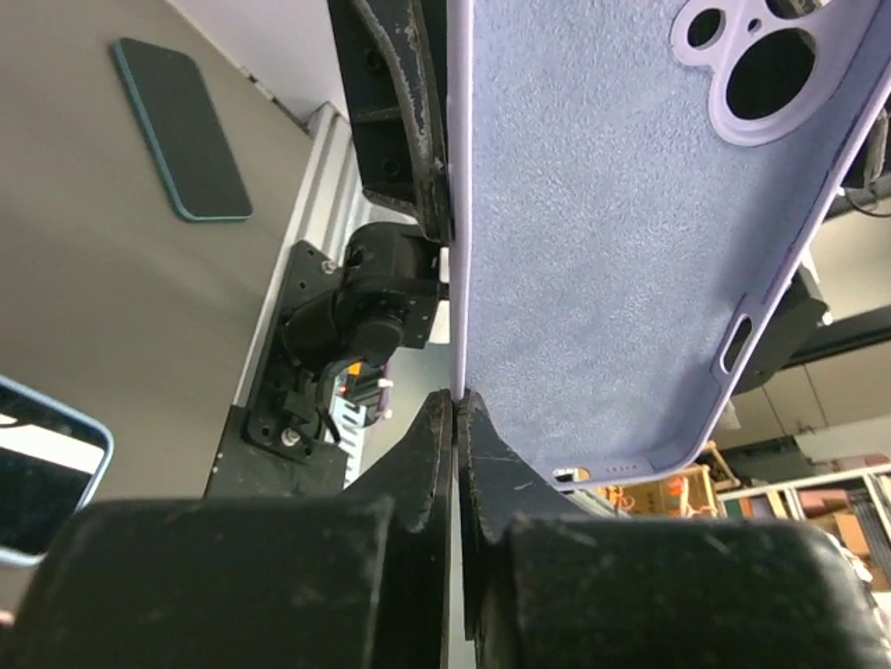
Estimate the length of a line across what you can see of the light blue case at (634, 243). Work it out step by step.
True size ~ 7.6 cm
Edge pixels: (455, 243), (808, 243)
Size in the image = 808 - 455 = 353 px
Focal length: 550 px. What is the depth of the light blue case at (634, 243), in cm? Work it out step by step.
Depth = focal length * true size / size in the image = 550 * 7.6 / 353 = 11.8 cm
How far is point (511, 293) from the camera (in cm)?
12.8
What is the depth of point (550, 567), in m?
0.031
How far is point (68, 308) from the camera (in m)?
0.318
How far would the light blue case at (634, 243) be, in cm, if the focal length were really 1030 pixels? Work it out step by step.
Depth = focal length * true size / size in the image = 1030 * 7.6 / 353 = 22.2 cm
